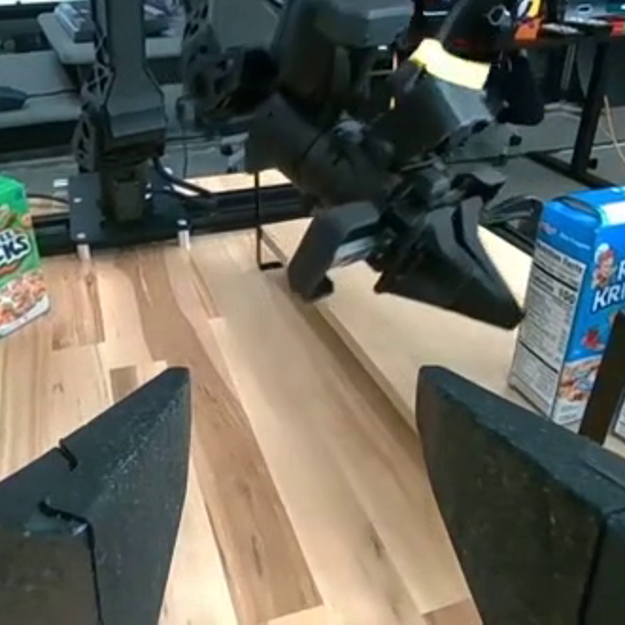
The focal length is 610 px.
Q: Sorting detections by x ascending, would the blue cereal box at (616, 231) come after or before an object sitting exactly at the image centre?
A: After.
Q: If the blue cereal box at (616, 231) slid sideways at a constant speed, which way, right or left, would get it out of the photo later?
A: Left.
